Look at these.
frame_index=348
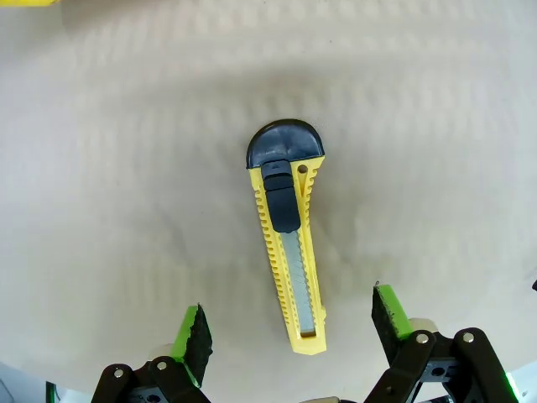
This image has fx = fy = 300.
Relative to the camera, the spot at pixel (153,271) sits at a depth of 17.8 centimeters.
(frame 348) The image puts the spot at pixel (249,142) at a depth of 14.8 centimeters.
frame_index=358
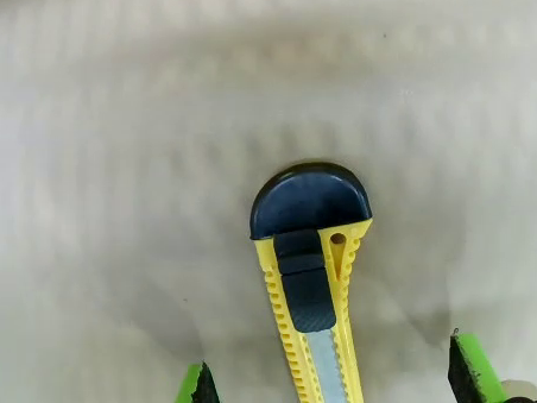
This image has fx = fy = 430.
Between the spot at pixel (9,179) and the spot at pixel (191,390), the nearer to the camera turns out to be the spot at pixel (191,390).
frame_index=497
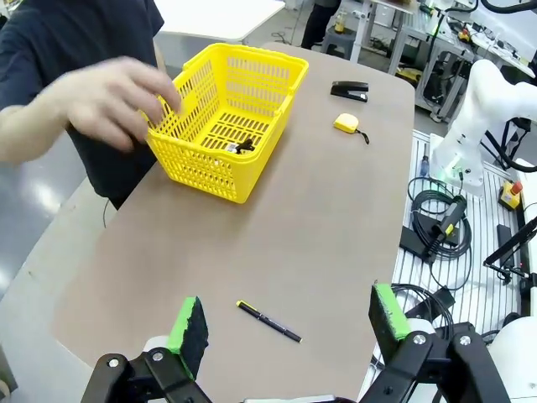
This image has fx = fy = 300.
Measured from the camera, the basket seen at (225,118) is 79.3 centimeters away.
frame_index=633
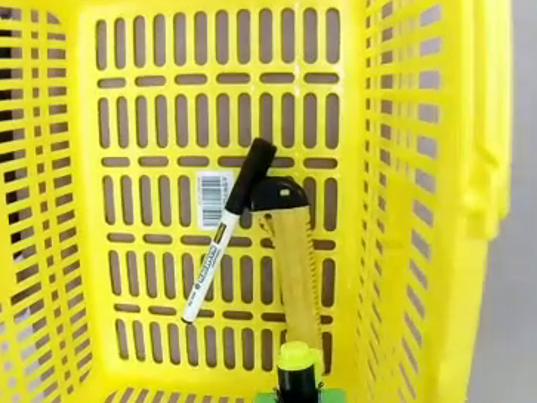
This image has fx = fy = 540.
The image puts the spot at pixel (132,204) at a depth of 36.3 centimeters.
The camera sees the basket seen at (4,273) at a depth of 28.2 centimeters.
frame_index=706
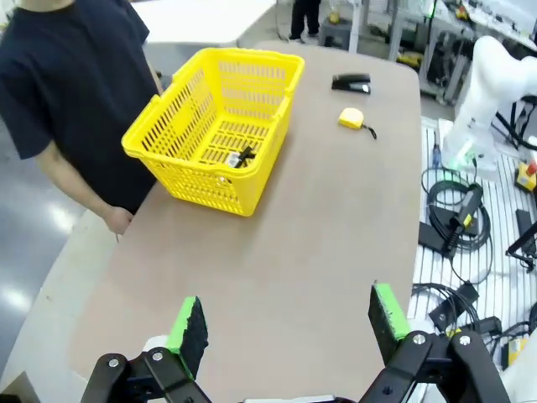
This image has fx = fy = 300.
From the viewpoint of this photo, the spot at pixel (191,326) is 11.7 centimeters away.
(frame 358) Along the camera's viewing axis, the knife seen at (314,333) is 14.0 centimeters out.
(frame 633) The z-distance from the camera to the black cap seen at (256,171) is 33.1 centimeters.
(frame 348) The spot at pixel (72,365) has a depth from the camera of 23.0 centimeters.
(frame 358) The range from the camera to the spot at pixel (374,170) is 13.0 centimeters.
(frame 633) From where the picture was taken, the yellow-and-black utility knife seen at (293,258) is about 33.4 centimeters away.
